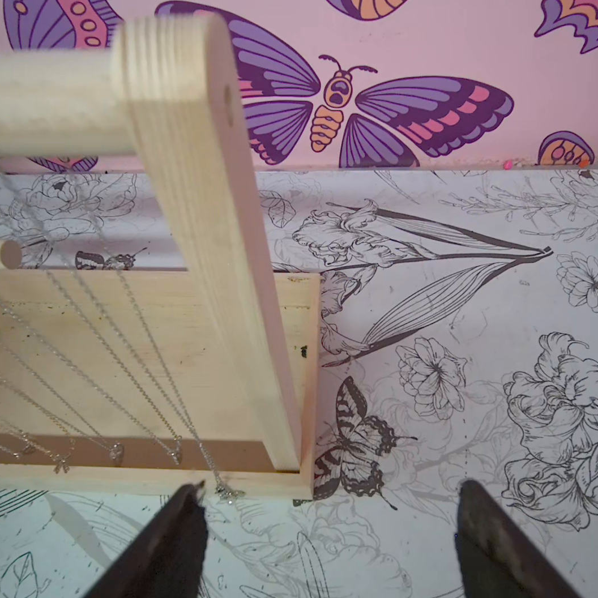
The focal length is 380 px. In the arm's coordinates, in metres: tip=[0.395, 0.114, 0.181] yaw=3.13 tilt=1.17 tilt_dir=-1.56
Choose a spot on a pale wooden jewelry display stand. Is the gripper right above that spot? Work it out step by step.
Pale wooden jewelry display stand: at (145, 97)
Where the gripper would land: (339, 581)
Offset right in the picture ≈ -0.027 m
Offset up in the picture ≈ 0.040 m
Picture right, in the arm's axes = (cos(yaw), sin(yaw)) = (cos(3.13), sin(3.13)) = (-1.000, 0.012)
Picture up, in the arm's axes = (-sin(yaw), cos(yaw)) = (-0.012, -1.000)
Move = offset right * picture right + offset up * picture up = -0.027 * (-1.000, 0.012) + 0.040 * (-0.012, -1.000) = (0.027, -0.040) m
Target = tip + move = (0.395, 0.114) + (0.027, -0.040) = (0.422, 0.074) m
Distance to move = sqrt(0.027^2 + (-0.040)^2) = 0.048 m
Lined up (within 0.02 m)? 0.048 >= 0.02, so no
